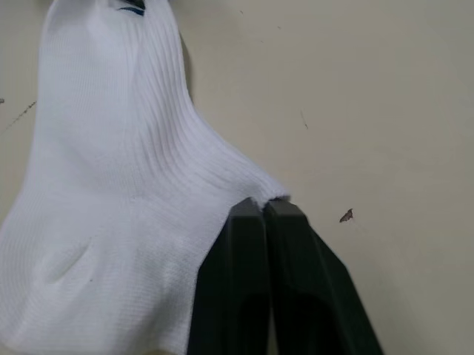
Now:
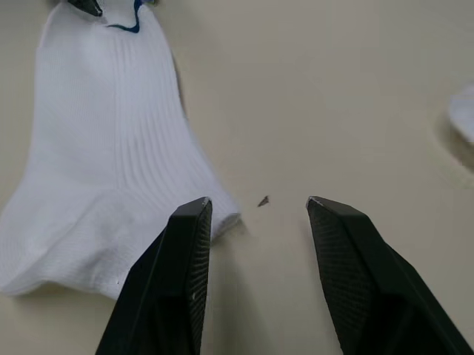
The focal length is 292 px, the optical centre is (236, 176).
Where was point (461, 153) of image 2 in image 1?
out of view
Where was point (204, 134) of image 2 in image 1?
[270, 123]
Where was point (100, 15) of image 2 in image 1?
out of view
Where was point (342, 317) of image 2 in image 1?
on the gripper
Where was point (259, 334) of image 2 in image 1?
out of view
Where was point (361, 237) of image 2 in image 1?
on the gripper
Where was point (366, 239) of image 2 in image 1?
on the gripper
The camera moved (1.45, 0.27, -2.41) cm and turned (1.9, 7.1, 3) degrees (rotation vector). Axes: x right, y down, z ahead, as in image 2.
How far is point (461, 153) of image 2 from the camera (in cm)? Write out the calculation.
In image 1: out of view, so can't triangulate
Estimated depth ≈ 16.0 cm
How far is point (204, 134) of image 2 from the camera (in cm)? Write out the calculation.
In image 1: (270, 123)
Lens distortion: small
Corrected for the turn = (270, 123) rotated by (-1.9, -7.1, -3) degrees = (231, 133)
Disparity in x = 231 − 204 = 27 px
Pixels from centre = 231 − 236 = -5 px
Depth = (focal length × move right − pixels from centre × move ahead) / disparity = (292 × 1.45 − (-5) × (-2.41)) / 27 = (423.4 − 12.05) / 27 = 411.35 / 27 = 15.2 cm
